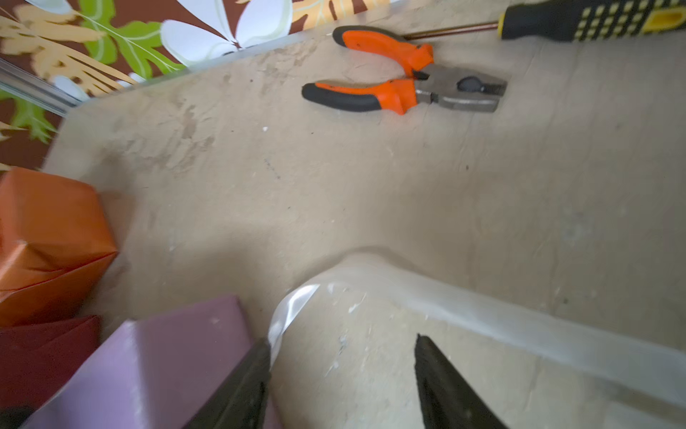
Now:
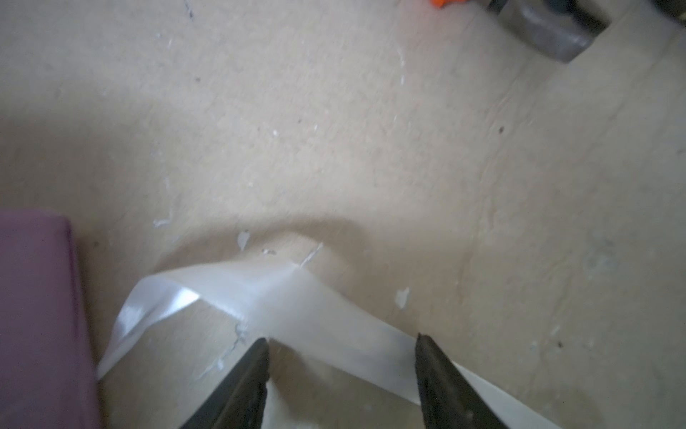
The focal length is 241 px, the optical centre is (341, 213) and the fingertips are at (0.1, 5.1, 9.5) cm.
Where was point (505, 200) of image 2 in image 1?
[485, 211]
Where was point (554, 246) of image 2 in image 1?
[534, 230]
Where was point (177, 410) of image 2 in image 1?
[319, 397]
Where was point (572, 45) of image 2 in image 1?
[486, 106]
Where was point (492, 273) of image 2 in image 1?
[492, 263]
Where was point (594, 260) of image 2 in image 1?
[572, 231]
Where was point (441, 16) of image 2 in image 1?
[407, 118]
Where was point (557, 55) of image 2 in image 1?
[485, 110]
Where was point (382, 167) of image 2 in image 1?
[397, 218]
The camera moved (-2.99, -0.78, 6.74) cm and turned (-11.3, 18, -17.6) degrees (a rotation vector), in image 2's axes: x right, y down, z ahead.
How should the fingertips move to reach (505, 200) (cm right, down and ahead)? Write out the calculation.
Match in image 1: (485, 211)
Lens distortion: small
Corrected for the turn = (485, 211) rotated by (11.3, -18, 17.6) degrees = (399, 195)
Disparity in x = 399 − 505 = -106 px
Pixels from centre = 399 − 341 = 58 px
Depth = (focal length × move right − pixels from centre × move ahead) / disparity = (241 × (-2.99) − 58 × 6.74) / (-106) = (-720.59 − 390.92) / (-106) = -1111.51 / (-106) = 10.5 cm
Right of the camera = (x − centre x) × depth / focal length = (505 − 341) × 10.5 / 241 = 7.1 cm
Down from the camera = (y − centre y) × depth / focal length = (200 − 213) × 10.5 / 241 = -0.6 cm
From the fingertips = (right, down, depth) − fingertips = (7.1, -0.6, 10.5) − (0.1, 5.1, 9.5) = (7.0, -5.7, 1.0) cm
Would the fingertips close on that exact spot? no
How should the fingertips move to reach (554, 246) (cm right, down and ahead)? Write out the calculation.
Match in image 1: (534, 230)
Lens distortion: small
Corrected for the turn = (534, 230) rotated by (11.3, -18, 17.6) degrees = (427, 221)
Disparity in x = 427 − 554 = -127 px
Pixels from centre = 427 − 341 = 86 px
Depth = (focal length × move right − pixels from centre × move ahead) / disparity = (241 × (-2.99) − 86 × 6.74) / (-127) = (-720.59 − 579.64) / (-127) = -1300.23 / (-127) = 10.2 cm
Right of the camera = (x − centre x) × depth / focal length = (554 − 341) × 10.2 / 241 = 9.0 cm
Down from the camera = (y − centre y) × depth / focal length = (246 − 213) × 10.2 / 241 = 1.4 cm
From the fingertips = (right, down, depth) − fingertips = (9.0, 1.4, 10.2) − (0.1, 5.1, 9.5) = (8.9, -3.7, 0.7) cm
Would the fingertips close on that exact spot? no
